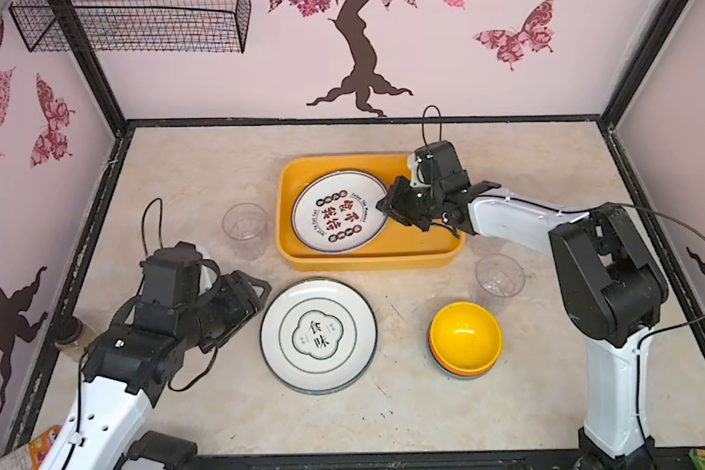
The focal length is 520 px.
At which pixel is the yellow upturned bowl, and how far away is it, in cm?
(465, 340), 87.3 cm
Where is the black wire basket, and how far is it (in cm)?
(61, 10), 98.8 cm
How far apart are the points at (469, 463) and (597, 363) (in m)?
0.31
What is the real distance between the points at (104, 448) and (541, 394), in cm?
66.3
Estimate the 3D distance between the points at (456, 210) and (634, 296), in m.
0.27
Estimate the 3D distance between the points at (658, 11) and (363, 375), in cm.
91.2
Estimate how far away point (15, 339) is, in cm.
89.9
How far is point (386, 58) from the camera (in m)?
1.17
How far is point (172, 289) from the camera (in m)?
0.58
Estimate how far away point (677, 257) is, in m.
1.05
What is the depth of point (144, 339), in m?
0.55
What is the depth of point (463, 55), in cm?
115.8
